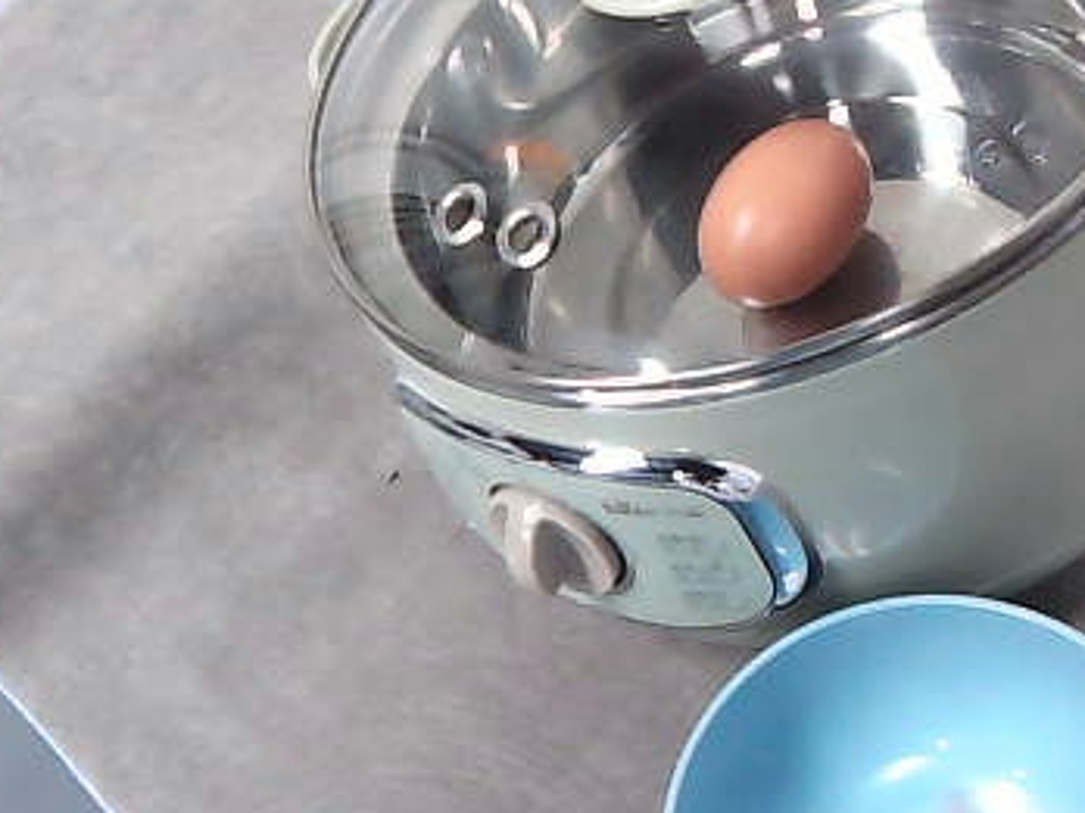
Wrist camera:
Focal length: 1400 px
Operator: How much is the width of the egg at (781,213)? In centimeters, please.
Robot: 5.5 cm or so.
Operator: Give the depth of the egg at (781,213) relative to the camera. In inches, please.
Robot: It's 15.2 in away.
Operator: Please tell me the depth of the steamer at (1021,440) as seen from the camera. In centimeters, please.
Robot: The camera is 32.1 cm from the steamer at (1021,440).
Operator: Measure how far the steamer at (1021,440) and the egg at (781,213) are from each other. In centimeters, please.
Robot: Somewhere around 10.6 cm.
